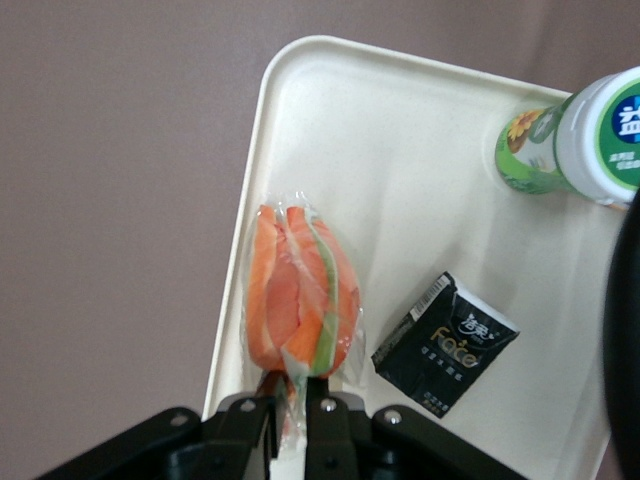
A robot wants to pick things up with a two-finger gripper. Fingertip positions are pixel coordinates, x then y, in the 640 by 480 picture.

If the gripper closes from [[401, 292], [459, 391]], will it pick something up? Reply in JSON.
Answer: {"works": true}

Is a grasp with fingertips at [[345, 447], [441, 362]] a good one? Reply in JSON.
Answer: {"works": false, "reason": "finger_hits_object"}

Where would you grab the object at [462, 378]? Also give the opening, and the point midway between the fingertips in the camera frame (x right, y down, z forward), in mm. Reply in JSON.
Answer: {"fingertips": [[391, 388], [496, 295]], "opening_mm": 89, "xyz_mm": [75, 65, 244]}

